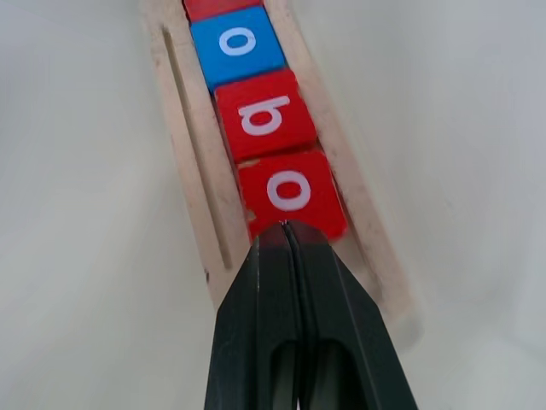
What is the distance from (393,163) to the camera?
12.1 centimetres

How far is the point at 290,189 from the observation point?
0.332 ft

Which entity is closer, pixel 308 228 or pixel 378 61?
pixel 308 228

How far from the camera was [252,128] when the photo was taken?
0.350ft

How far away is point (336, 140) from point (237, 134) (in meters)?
0.033

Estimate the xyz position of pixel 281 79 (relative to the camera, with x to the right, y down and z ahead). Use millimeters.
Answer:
(4, -42, 112)

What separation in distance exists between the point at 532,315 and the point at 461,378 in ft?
0.100

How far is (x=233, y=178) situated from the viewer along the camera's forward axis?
10.8 cm

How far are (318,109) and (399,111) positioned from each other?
3.4cm

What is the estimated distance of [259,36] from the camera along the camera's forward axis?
11.7cm

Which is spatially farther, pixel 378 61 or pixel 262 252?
pixel 378 61

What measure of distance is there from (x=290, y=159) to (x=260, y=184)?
0.012m

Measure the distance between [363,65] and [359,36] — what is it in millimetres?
14

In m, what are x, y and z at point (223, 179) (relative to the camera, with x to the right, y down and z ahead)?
(-0.014, -0.008, 0.108)

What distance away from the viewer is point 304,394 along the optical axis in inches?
2.51

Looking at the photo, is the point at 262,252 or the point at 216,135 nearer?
the point at 262,252

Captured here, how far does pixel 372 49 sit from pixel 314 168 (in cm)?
6.6

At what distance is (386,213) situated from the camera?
0.116 meters

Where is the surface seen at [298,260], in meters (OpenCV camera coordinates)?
(0.006, 0.012, 0.072)

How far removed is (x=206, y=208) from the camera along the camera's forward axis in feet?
0.349

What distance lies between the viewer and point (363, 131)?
0.125 m
